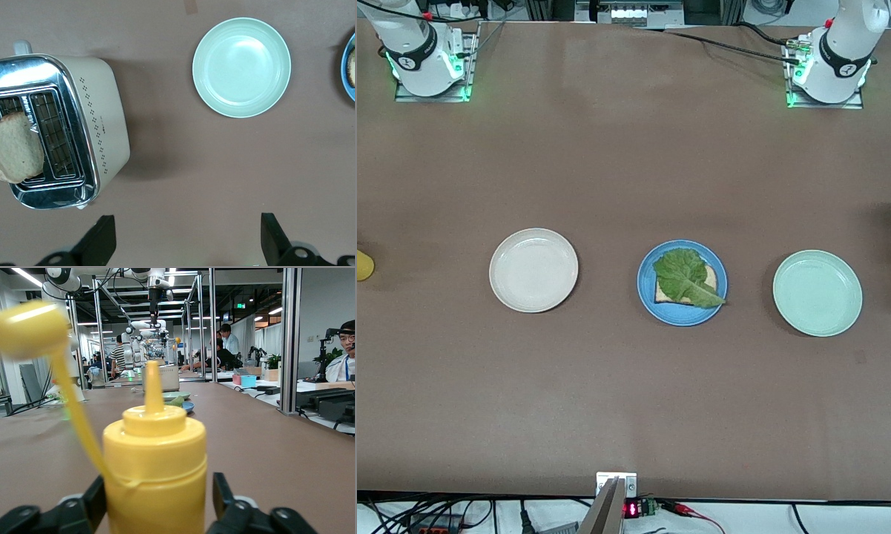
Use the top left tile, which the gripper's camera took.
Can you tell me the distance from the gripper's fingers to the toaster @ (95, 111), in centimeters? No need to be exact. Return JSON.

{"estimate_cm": 31}

